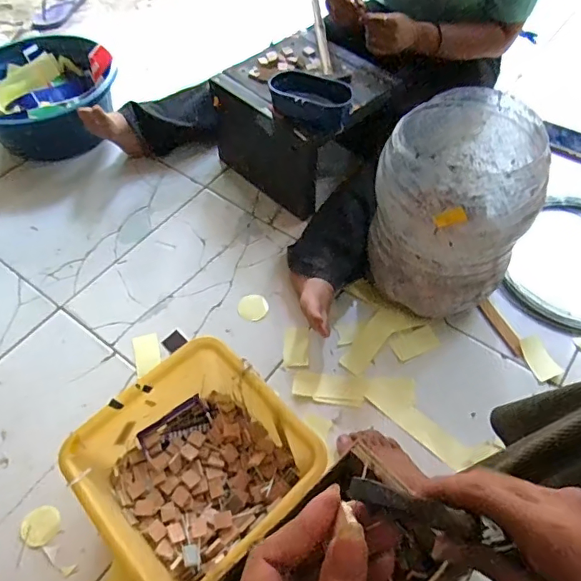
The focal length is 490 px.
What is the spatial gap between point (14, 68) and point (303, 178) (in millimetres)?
748

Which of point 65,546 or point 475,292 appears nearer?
point 65,546

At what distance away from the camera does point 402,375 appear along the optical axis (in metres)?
0.832

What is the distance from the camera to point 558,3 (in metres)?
1.303

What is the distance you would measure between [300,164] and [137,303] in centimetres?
40.1

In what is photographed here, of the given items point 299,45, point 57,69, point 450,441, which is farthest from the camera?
point 57,69

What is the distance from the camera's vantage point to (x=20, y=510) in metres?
0.709

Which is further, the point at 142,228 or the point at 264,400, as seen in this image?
the point at 142,228

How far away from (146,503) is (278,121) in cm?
66.2

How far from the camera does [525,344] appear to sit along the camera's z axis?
2.771ft

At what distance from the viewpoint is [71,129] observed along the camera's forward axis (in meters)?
1.102

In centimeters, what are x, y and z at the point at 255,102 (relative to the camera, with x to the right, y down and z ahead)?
(-6.4, -34.6, 90.9)

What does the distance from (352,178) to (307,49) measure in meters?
0.274

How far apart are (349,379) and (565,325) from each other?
0.404 metres

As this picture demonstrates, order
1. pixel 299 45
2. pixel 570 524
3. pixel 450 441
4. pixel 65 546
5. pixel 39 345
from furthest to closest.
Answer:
pixel 299 45 → pixel 39 345 → pixel 450 441 → pixel 65 546 → pixel 570 524

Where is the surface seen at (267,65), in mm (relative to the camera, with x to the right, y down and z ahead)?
(-44, -435, 955)

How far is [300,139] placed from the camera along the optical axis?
890 mm

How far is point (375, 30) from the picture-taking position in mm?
926

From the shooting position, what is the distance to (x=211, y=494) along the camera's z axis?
0.690 meters

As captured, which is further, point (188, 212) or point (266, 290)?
point (188, 212)

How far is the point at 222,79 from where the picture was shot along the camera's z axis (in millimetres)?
954

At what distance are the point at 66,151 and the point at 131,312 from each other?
47.9 cm

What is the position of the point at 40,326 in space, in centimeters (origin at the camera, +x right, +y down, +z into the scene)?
(-44.8, 6.5, 88.5)
